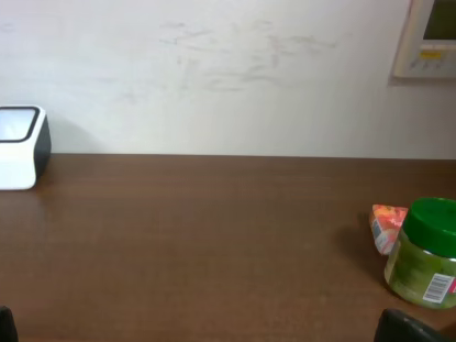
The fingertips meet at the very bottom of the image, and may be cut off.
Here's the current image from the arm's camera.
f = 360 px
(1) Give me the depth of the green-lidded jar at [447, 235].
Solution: 28.5 centimetres
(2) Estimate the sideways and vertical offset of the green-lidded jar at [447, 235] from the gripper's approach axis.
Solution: right: 20.5 centimetres, down: 7.5 centimetres
